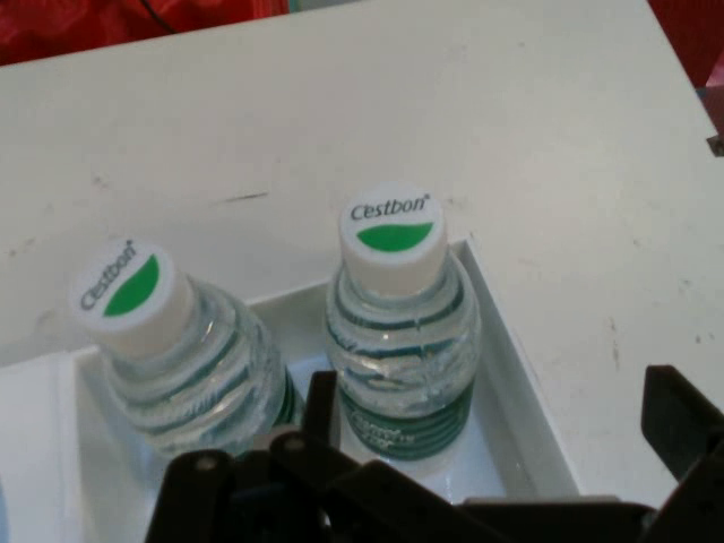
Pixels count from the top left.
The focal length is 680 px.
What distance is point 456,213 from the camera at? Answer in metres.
0.428 metres
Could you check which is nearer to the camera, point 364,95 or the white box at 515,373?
the white box at 515,373
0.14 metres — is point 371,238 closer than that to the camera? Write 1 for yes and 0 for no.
0
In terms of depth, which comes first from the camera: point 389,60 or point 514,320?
point 514,320
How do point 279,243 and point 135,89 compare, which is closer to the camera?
point 279,243
